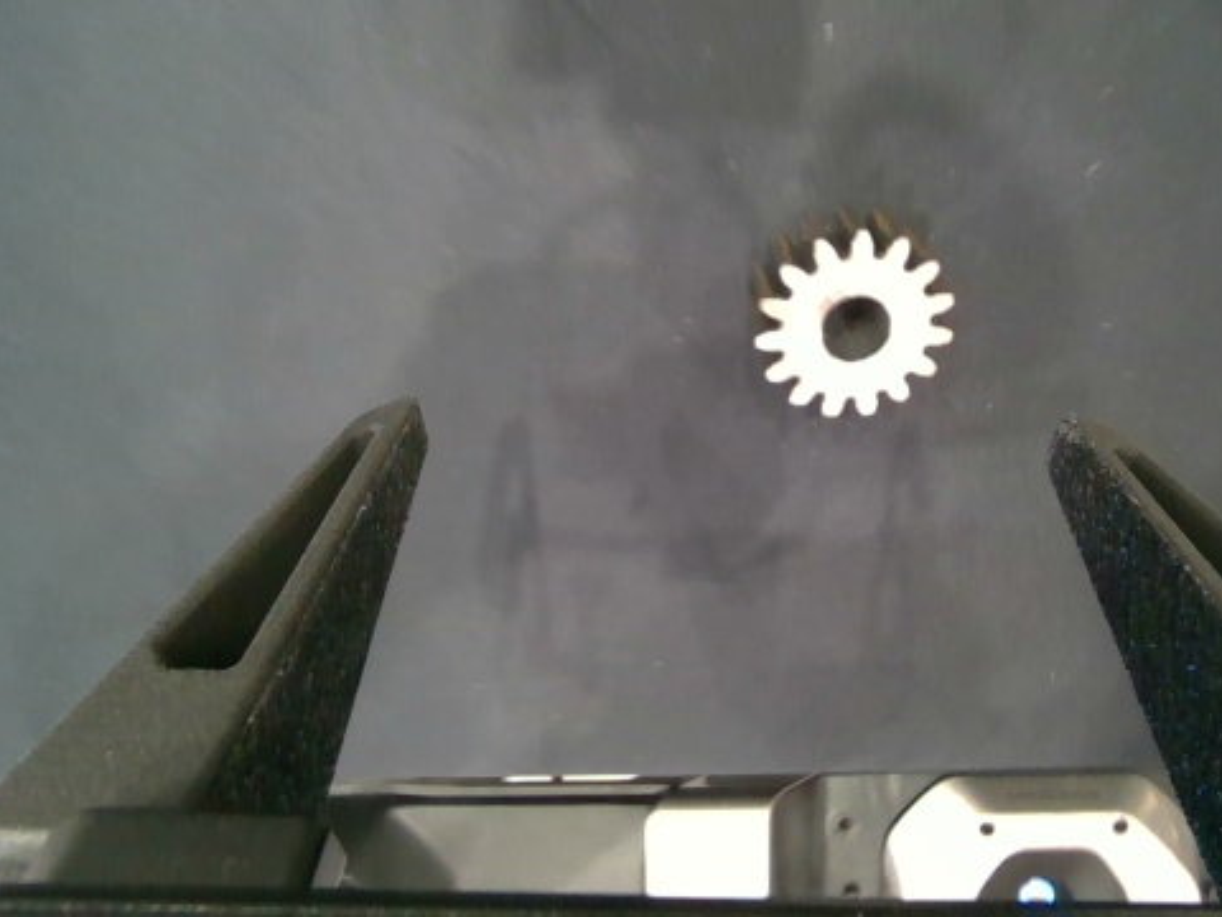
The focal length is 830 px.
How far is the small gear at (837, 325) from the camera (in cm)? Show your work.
True span ≈ 3.9 cm
Edges: (761, 351), (937, 292)
Span in pixels = √((937 − 761)² + (351 − 292)²) = 186 px
Depth = focal length × true span ÷ span in pixels = 830 × 3.9 ÷ 186 = 17.4 cm
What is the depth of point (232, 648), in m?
0.08
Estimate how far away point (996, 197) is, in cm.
18.5
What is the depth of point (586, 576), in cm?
24.1
